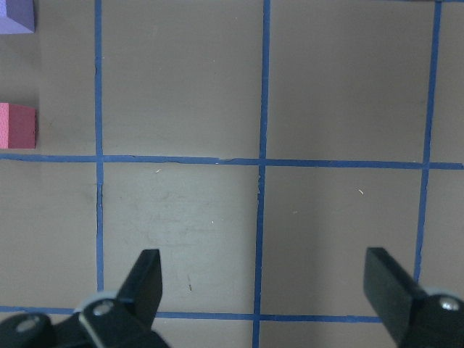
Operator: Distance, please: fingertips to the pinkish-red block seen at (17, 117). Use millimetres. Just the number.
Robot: 446
